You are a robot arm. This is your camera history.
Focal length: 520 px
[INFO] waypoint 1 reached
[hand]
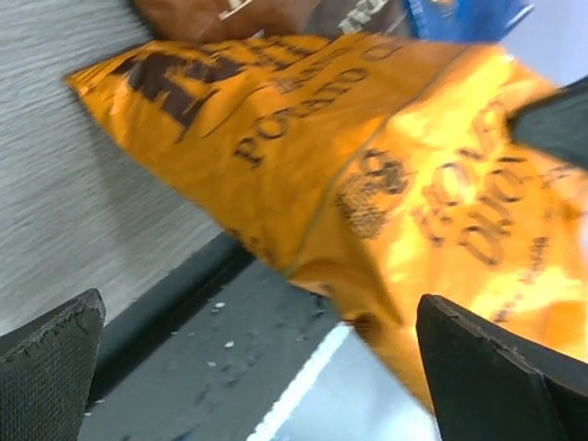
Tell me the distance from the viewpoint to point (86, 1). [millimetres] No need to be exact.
222 millimeters
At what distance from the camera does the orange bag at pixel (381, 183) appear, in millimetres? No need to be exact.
178 millimeters
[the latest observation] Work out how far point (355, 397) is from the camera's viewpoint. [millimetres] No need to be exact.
470 millimeters
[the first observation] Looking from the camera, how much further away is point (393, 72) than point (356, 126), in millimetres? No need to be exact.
30 millimeters
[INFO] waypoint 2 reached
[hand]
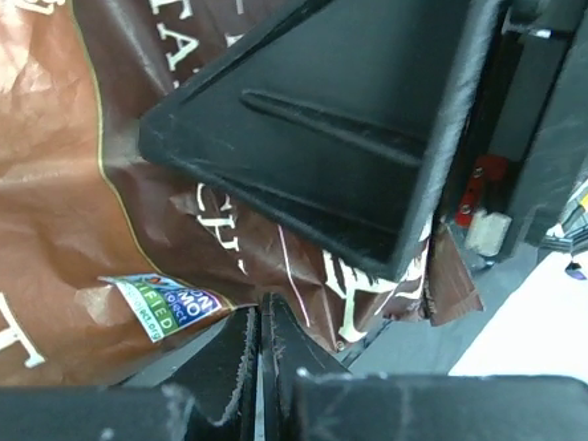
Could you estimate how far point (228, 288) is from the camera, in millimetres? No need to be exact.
153 millimeters
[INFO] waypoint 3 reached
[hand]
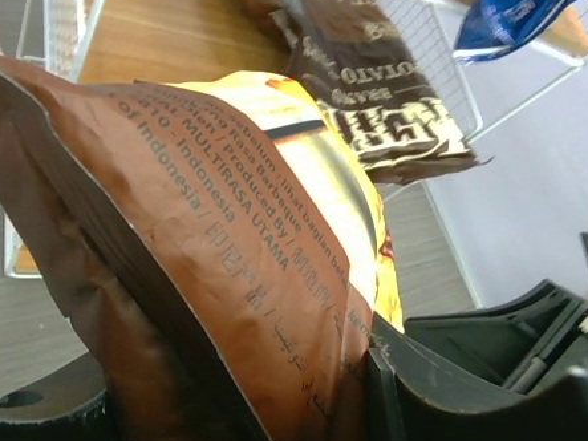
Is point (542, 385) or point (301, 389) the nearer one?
point (301, 389)
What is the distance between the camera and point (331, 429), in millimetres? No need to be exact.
82 millimeters
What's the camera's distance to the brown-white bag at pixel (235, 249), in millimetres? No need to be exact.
76 millimeters
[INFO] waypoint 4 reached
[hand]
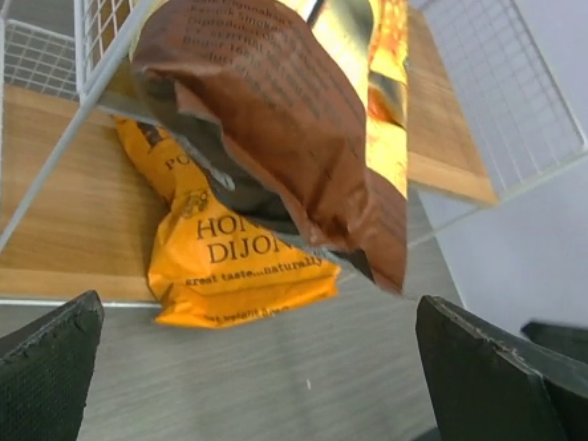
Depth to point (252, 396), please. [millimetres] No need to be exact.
479 millimeters
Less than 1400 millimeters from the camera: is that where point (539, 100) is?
yes
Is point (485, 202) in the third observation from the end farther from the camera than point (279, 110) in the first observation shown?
no
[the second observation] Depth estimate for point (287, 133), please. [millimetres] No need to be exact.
123 millimeters
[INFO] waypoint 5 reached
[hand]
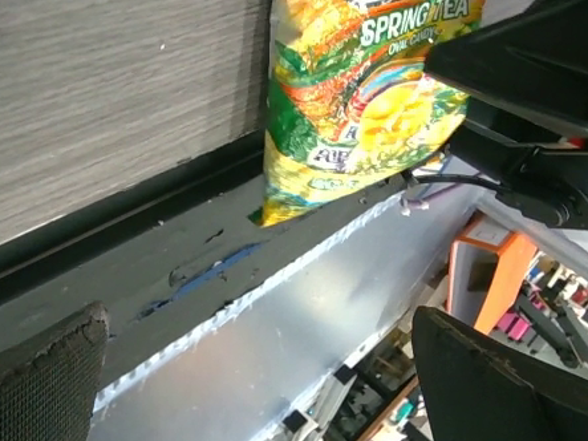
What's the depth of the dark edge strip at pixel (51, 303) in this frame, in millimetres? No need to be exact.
217 millimeters
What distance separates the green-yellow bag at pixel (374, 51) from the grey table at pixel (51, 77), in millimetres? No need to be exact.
131 millimeters
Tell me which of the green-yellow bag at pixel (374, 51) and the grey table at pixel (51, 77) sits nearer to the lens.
the grey table
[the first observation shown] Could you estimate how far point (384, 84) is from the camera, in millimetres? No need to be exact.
208 millimeters
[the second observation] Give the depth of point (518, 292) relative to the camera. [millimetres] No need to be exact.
294 millimeters
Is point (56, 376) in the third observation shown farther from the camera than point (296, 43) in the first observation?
no
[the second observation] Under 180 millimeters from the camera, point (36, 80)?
yes
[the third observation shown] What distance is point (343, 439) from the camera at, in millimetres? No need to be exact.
85 millimeters
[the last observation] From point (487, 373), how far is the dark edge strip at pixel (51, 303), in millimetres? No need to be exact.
187 millimeters
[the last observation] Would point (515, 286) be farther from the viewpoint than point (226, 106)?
yes
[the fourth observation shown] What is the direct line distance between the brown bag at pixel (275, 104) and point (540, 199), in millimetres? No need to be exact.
749 millimeters
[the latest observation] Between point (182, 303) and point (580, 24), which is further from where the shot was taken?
point (182, 303)
